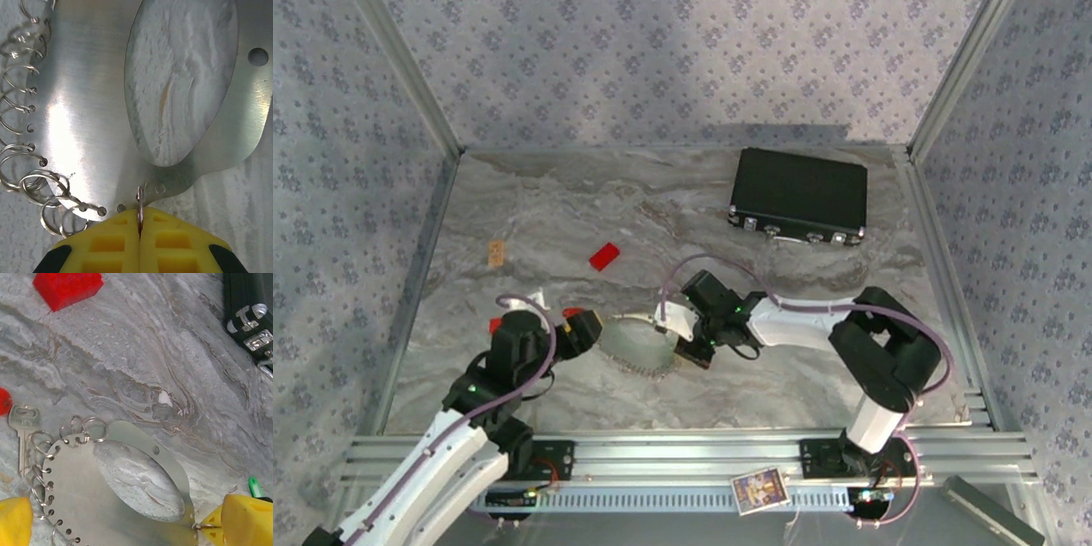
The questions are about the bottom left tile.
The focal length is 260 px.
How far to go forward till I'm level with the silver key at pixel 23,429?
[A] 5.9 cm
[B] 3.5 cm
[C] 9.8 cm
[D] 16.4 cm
C
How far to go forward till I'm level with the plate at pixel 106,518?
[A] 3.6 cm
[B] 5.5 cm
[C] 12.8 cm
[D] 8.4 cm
D
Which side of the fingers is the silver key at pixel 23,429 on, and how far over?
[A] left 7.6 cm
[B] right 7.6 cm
A
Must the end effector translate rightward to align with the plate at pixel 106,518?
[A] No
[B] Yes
A
